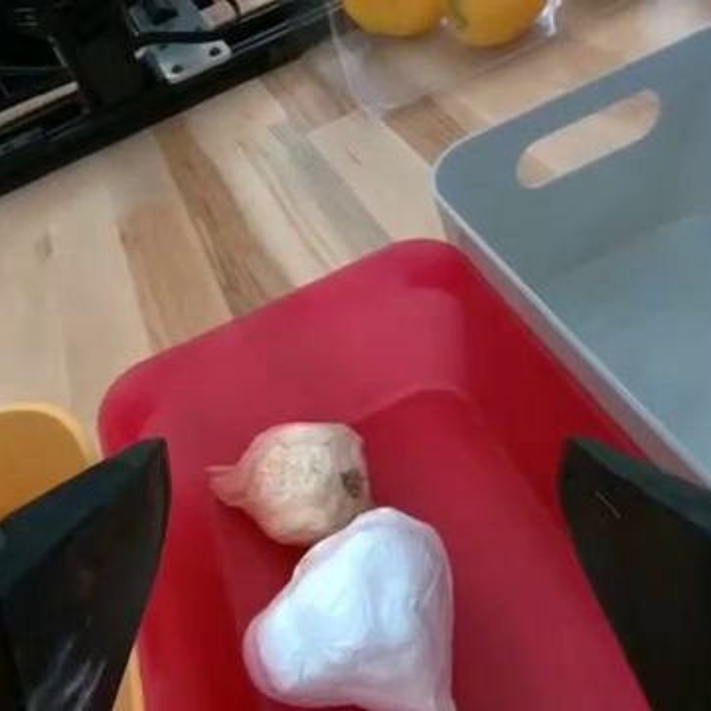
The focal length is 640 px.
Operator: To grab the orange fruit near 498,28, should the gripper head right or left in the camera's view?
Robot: right
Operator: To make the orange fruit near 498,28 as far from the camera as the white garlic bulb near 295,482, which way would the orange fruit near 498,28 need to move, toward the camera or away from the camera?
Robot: toward the camera
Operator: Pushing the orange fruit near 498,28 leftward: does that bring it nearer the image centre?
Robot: yes
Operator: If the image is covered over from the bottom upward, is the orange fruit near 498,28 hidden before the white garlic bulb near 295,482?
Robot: no
